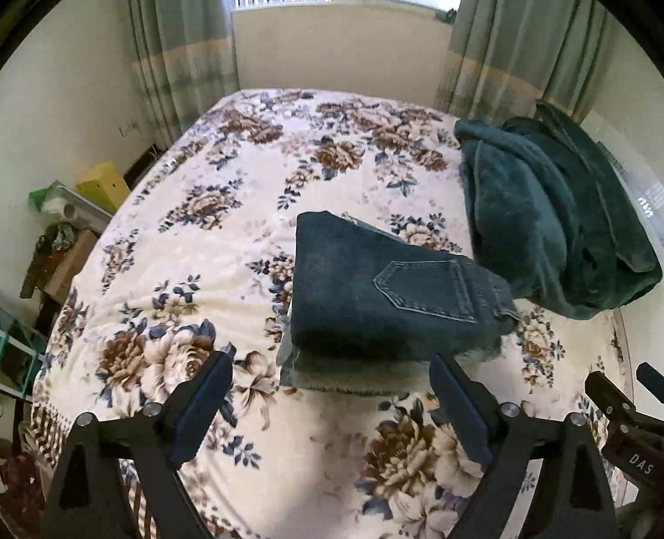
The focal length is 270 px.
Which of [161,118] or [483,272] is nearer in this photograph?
[483,272]

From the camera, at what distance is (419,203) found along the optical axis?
2.225 ft

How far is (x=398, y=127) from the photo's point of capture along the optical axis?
894mm

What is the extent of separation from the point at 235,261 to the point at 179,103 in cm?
143.3

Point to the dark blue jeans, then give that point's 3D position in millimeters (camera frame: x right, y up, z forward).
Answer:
(384, 296), at (59, -30, 299)

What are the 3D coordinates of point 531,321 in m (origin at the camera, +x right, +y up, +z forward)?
(0.481, -0.122, 0.513)

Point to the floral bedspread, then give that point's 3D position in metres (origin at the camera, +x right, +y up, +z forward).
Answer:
(222,225), at (-0.259, 0.105, 0.597)

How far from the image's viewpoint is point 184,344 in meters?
0.434

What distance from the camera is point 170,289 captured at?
0.493 m

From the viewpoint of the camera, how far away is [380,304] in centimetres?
29.0

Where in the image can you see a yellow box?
[101,188]

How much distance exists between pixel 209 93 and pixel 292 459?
1745 mm

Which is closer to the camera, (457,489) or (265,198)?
(457,489)

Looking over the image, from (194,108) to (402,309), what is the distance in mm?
1721

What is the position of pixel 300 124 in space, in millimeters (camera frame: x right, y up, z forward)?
(-112, 523, 870)

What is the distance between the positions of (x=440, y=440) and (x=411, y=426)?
64 millimetres

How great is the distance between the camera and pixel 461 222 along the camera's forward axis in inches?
25.89

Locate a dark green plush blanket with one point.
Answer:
(551,225)

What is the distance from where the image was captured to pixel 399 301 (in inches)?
11.66

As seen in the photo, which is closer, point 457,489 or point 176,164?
point 457,489

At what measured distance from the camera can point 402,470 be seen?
34.7 cm
